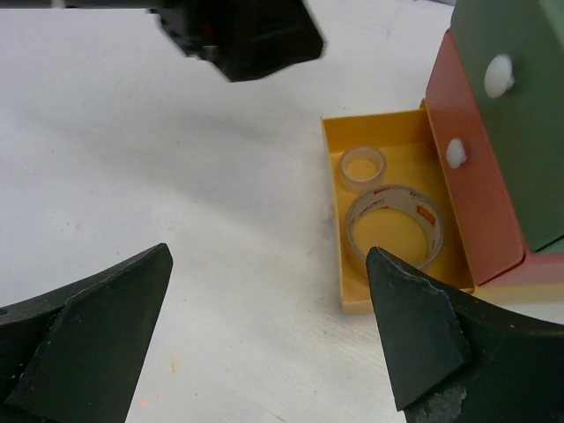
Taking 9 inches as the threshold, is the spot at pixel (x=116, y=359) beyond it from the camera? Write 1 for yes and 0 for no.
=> 0
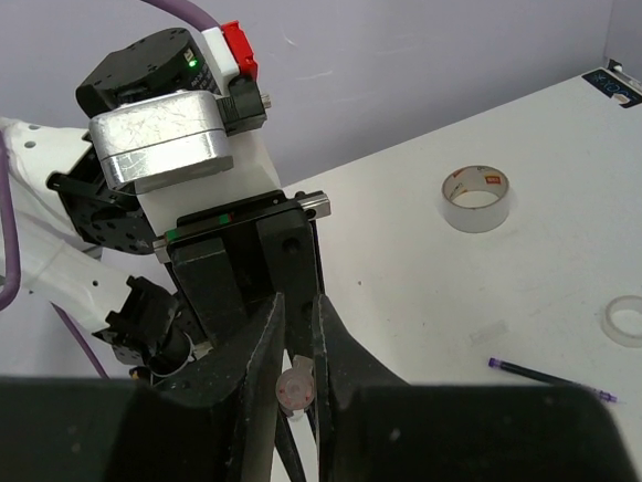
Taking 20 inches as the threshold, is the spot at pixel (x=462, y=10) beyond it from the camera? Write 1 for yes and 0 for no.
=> 1
